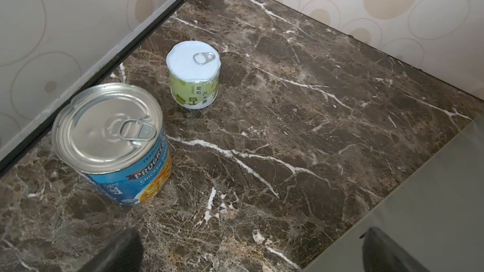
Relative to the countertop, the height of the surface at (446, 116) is 0 millimeters.
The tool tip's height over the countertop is 199 millimeters.
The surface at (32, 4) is 90 millimeters above the countertop.
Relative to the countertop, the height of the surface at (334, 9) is 20 millimeters.
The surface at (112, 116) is 107 millimeters above the countertop.
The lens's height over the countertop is 303 millimeters.
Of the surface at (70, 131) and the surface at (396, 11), the surface at (396, 11) is lower.
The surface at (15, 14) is 90 millimeters above the countertop.
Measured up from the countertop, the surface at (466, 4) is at 131 millimeters.
